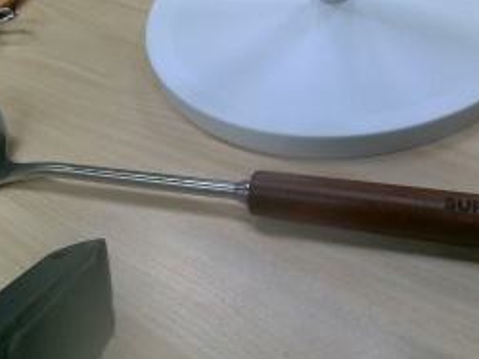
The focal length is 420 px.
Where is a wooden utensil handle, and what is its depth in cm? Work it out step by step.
Position in the image: (443, 215)
Opposite edges: (446, 243), (452, 193)
Size in the image = √((452 − 446)² + (243 − 193)²) = 50 px
True size ≈ 1.6 cm
Distance from the camera = focal length × true size / size in the image = 420 × 1.6 / 50 = 13.4 cm
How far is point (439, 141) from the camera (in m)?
0.170
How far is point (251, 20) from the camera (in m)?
0.216
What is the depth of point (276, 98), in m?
0.182
